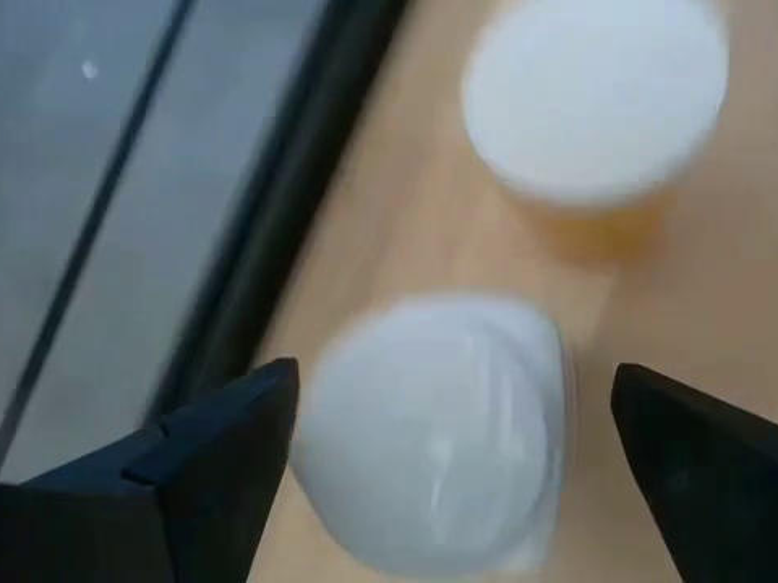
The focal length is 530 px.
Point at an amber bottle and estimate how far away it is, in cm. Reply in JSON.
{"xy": [597, 120], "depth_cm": 9.4}
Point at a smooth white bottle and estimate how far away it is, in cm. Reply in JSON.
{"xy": [430, 436], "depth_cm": 9.7}
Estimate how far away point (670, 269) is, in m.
0.146
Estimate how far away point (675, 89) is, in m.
0.090
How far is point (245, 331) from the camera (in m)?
0.182
